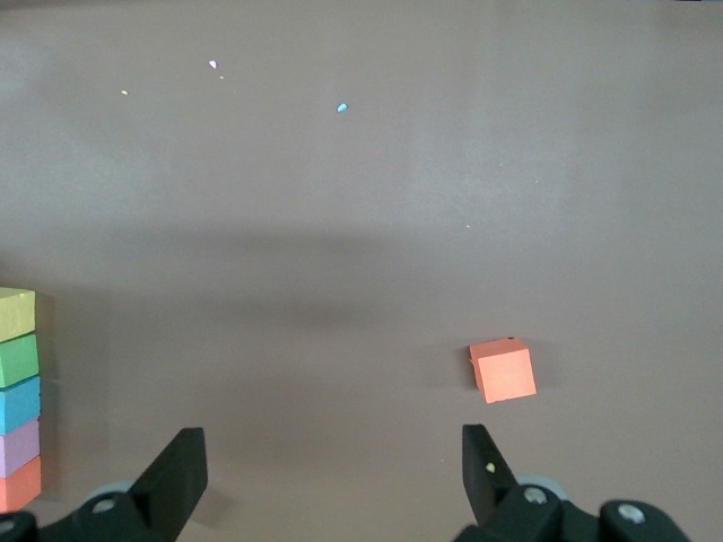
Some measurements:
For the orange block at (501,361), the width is 6.6 cm.
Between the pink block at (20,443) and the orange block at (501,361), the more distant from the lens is the pink block.
